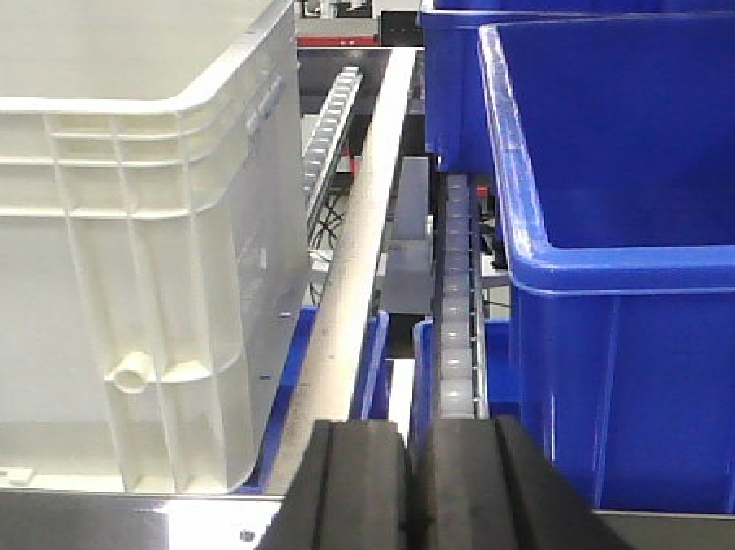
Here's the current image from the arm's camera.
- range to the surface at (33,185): 36.4 centimeters.
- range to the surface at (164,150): 34.5 centimeters.
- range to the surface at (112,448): 43.6 centimeters.
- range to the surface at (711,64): 71.4 centimeters.
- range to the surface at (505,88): 54.3 centimeters.
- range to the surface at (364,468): 10.2 centimeters.
